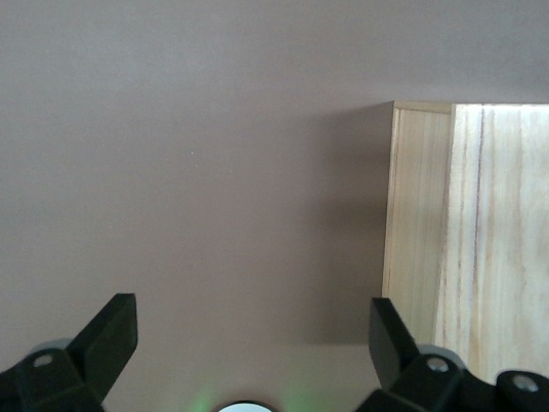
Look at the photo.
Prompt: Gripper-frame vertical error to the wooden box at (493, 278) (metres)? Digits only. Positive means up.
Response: -0.078

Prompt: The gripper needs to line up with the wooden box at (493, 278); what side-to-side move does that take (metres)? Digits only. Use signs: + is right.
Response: 0.243

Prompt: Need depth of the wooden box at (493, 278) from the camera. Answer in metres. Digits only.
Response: 0.429

